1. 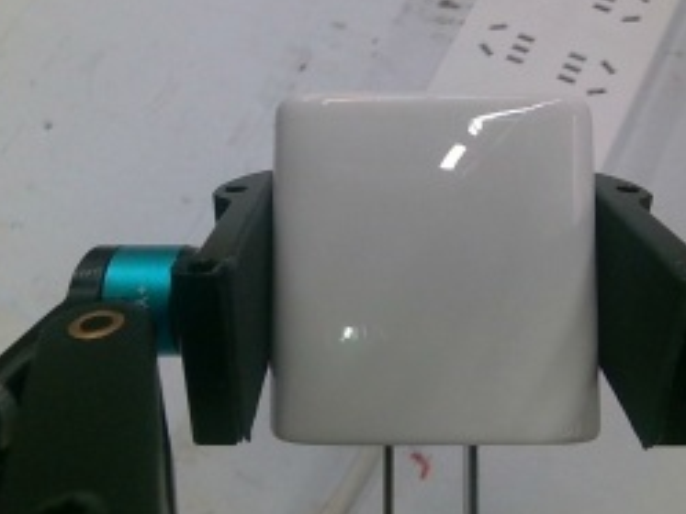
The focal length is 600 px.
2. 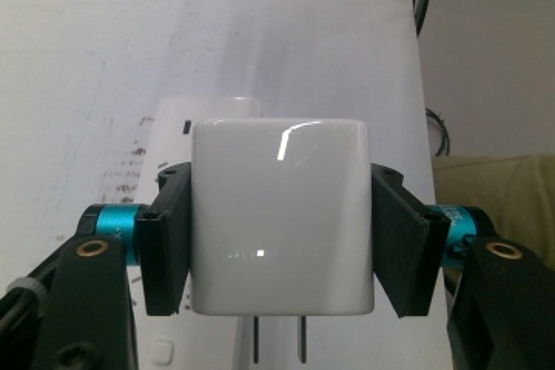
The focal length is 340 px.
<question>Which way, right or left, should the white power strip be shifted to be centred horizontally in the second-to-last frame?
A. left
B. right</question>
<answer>A</answer>
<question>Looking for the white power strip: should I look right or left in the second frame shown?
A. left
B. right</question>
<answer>A</answer>
